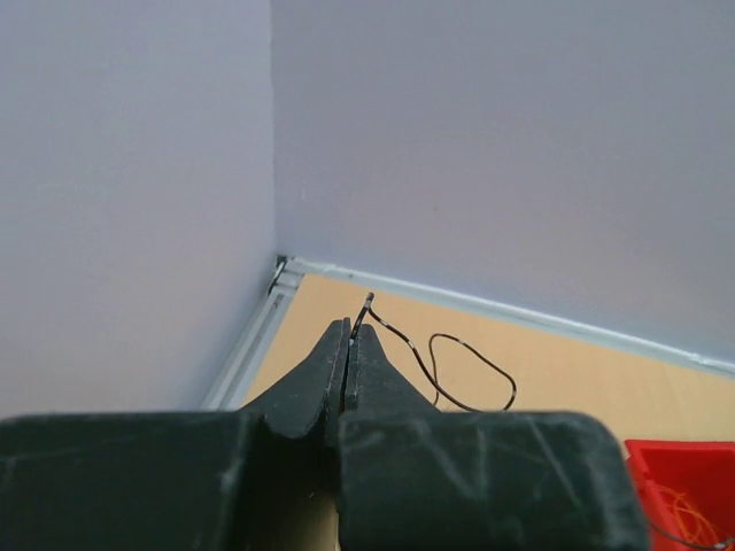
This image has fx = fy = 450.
point (636, 95) observed depth: 431 mm.
point (435, 148) depth value: 511 mm.
distance from camera to point (275, 207): 610 mm.
nearer the camera, point (334, 49) or point (415, 165): Point (334, 49).
point (288, 64) camera range: 480 mm.
point (635, 22) distance from lens: 392 mm.
real distance point (415, 165) to point (635, 22): 246 mm.
